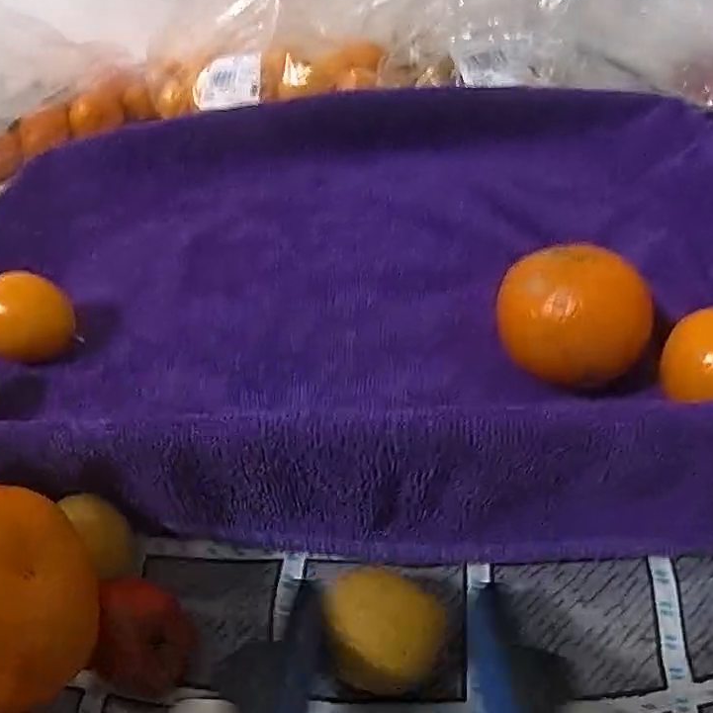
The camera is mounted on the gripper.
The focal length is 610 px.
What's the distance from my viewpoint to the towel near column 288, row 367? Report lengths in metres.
0.173m
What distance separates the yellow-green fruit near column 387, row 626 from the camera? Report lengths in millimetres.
105mm
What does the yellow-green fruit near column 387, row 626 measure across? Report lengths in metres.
0.022m
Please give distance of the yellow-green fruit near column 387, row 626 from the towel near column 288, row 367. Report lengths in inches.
3.6in
